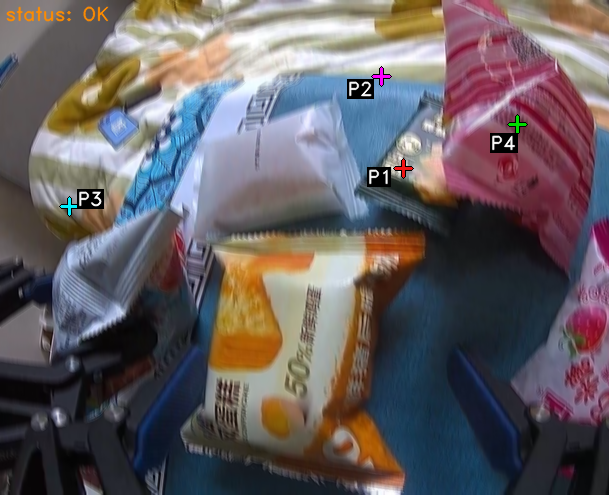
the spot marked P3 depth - 0.608 m.
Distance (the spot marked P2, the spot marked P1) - 0.346 m.
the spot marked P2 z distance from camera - 0.400 m.
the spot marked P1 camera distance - 0.143 m.
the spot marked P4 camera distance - 0.070 m.
